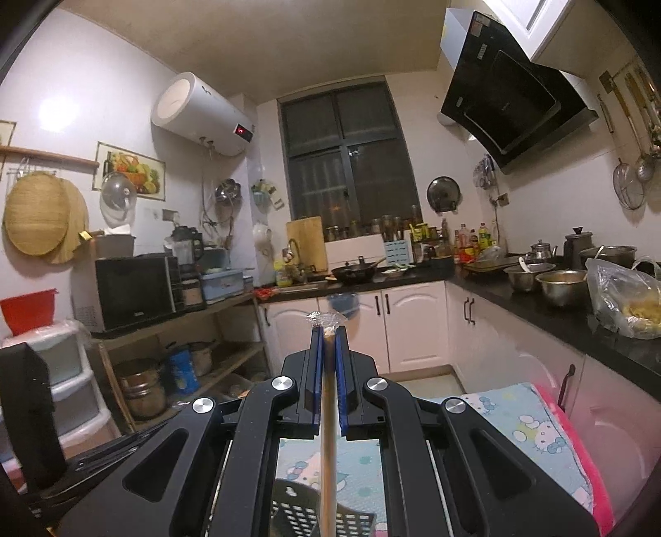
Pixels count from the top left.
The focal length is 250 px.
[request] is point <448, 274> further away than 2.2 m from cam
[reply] nope
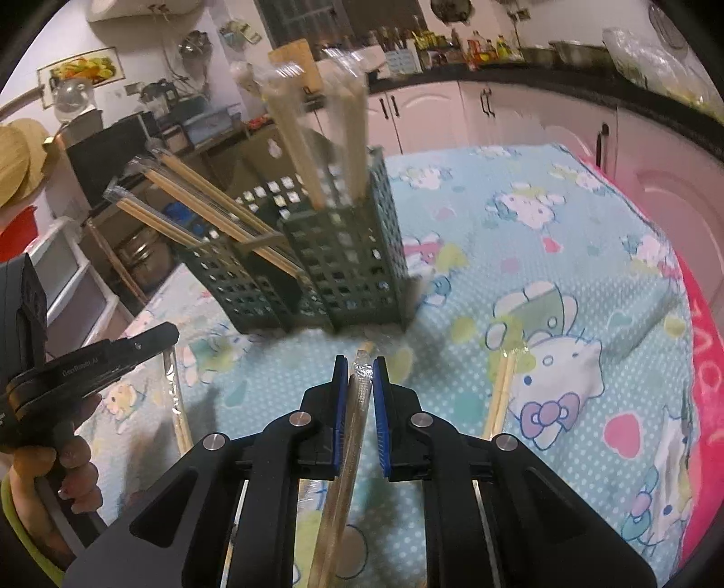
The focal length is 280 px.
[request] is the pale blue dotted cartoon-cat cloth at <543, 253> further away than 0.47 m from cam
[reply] nope
